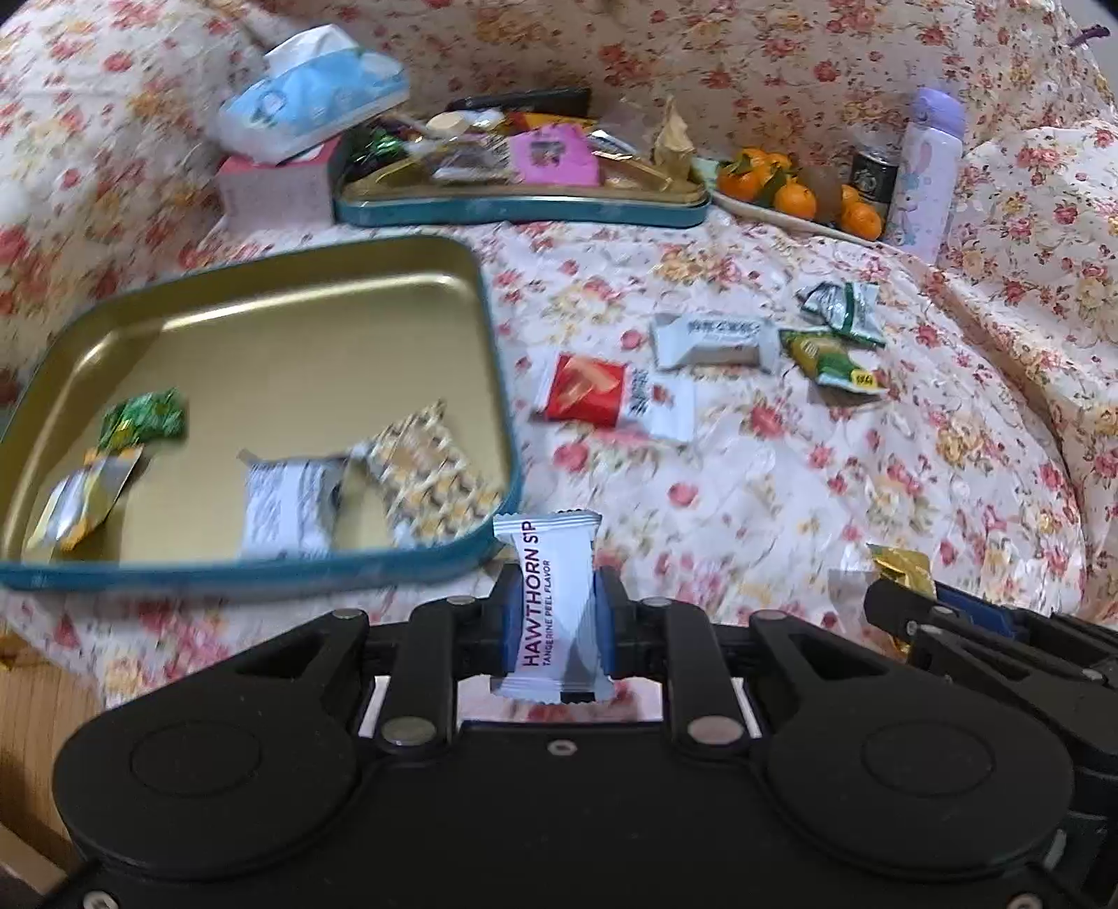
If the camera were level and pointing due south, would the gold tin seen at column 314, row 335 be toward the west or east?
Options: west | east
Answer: east
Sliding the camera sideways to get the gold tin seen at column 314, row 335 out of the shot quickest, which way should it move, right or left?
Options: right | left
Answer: right
